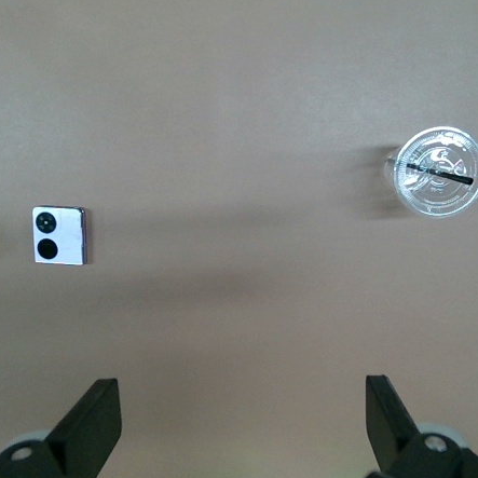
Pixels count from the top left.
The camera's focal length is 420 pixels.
Q: Find the true width of the phone. Give it in centimetres. Reply in plain English.
A: I'd put it at 8.0cm.
